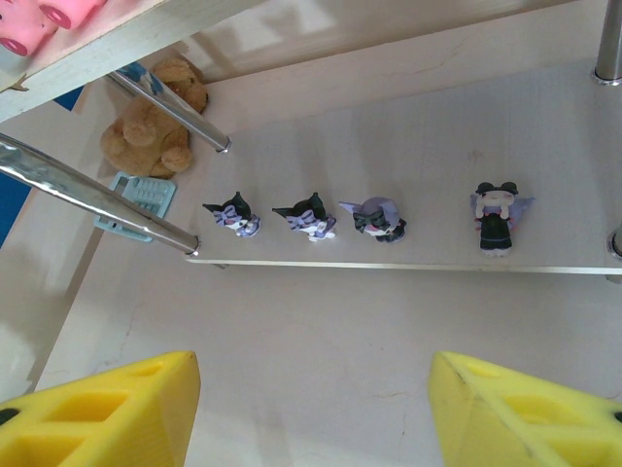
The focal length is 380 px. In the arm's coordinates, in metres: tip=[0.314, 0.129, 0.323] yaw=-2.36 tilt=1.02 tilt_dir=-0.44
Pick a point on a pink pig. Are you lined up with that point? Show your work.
Pink pig: at (24, 26)
Spot straight below the gripper: (481, 410)
Offset right in the picture ~ -0.144 m
Offset up in the picture ~ 0.170 m
Picture right, in the arm's axes = (cos(yaw), sin(yaw)) = (cos(-2.36), sin(-2.36)) = (-0.710, -0.704)
Picture up, in the arm's axes = (-sin(yaw), cos(yaw)) = (0.704, -0.710)
Move = offset right * picture right + offset up * picture up = -0.144 * (-0.710, -0.704) + 0.170 * (0.704, -0.710) = (0.222, -0.019) m
New position = tip + move = (0.314, 0.129) + (0.222, -0.019) = (0.536, 0.110) m
Length of the move = sqrt(0.222**2 + (-0.019)**2) = 0.223 m
Lined up (within 0.02 m)? 0.223 >= 0.02, so no
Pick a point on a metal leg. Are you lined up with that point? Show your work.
Metal leg: at (26, 164)
Spot straight below the gripper: (481, 410)
Offset right in the picture ~ -0.317 m
Offset up in the picture ~ 0.196 m
Picture right, in the arm's axes = (cos(yaw), sin(yaw)) = (cos(-2.36), sin(-2.36)) = (-0.710, -0.704)
Picture up, in the arm's axes = (-sin(yaw), cos(yaw)) = (0.704, -0.710)
Move = offset right * picture right + offset up * picture up = -0.317 * (-0.710, -0.704) + 0.196 * (0.704, -0.710) = (0.363, 0.084) m
New position = tip + move = (0.314, 0.129) + (0.363, 0.084) = (0.677, 0.213) m
Length of the move = sqrt(0.363**2 + 0.084**2) = 0.373 m
Lined up (within 0.02 m)? 0.373 >= 0.02, so no
